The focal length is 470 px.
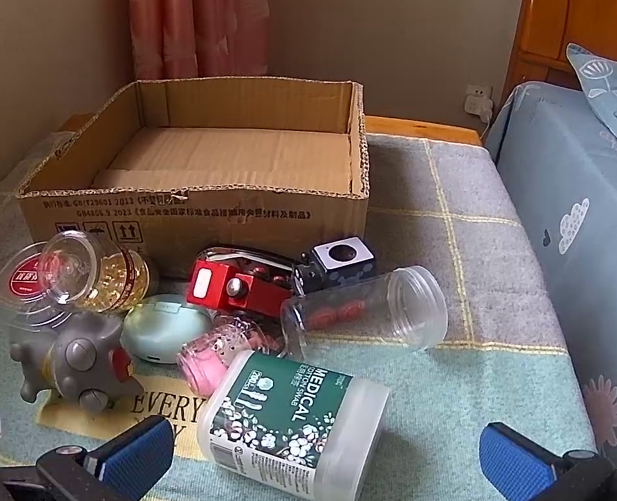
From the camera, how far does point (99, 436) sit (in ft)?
0.790

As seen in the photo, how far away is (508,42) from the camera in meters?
1.288

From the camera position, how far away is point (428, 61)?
1.367 m

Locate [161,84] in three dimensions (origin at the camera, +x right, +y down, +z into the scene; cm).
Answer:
(-16.1, -18.7, 48.9)

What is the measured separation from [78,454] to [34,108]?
60.2cm

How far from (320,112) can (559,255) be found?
0.641 meters

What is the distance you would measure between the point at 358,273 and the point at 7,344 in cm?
25.3

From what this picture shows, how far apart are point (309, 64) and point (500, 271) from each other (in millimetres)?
1208

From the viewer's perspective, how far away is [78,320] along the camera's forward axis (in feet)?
0.798

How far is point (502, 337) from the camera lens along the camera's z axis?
30.9 centimetres

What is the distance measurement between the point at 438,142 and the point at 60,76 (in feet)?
1.732

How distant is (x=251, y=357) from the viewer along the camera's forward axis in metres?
0.243

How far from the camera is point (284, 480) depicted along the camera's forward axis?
7.98 inches

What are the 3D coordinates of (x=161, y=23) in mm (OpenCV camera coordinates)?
(-249, -391, 721)

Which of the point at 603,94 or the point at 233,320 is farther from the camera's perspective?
the point at 603,94

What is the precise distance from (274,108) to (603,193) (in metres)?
0.612

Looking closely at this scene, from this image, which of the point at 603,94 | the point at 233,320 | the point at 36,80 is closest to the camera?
the point at 233,320

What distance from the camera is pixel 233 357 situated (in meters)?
0.263

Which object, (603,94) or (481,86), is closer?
(603,94)

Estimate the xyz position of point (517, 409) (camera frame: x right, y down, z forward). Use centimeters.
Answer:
(13.0, 9.6, 26.4)

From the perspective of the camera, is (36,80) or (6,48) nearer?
(6,48)

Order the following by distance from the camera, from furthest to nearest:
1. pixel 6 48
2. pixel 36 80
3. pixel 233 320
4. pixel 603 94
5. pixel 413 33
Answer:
pixel 413 33 > pixel 603 94 > pixel 36 80 > pixel 6 48 > pixel 233 320

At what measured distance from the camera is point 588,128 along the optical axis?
0.938m
